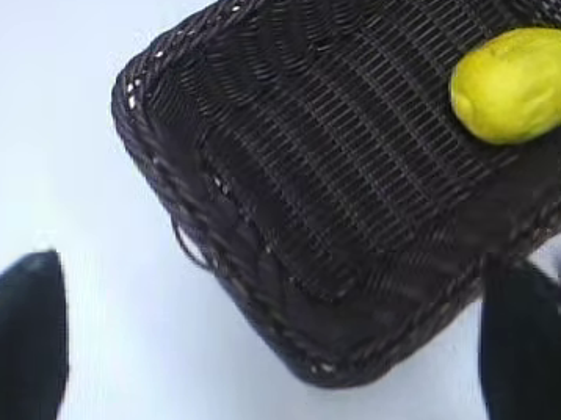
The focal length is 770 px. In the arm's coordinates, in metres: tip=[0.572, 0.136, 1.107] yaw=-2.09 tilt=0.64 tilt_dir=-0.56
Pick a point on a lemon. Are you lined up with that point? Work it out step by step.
Lemon: at (522, 83)
Where the gripper would land, going straight down: (246, 318)
Gap right in the image ≈ 0.165 m
Gap up in the image ≈ 0.137 m
Image right, in the arm's axes = (cos(yaw), sin(yaw)) = (cos(-2.09), sin(-2.09)) = (-0.496, -0.868)
Image up, in the arm's axes = (-sin(yaw), cos(yaw)) = (0.868, -0.496)
Move = gap right * image right + gap up * image up = 0.165 * (-0.496, -0.868) + 0.137 * (0.868, -0.496) = (0.037, -0.211) m
New position = tip + move = (0.572, 0.136) + (0.037, -0.211) = (0.609, -0.075) m
Length of the move = sqrt(0.037^2 + (-0.211)^2) = 0.214 m
Lined up (within 0.02 m)? 0.214 >= 0.02, so no
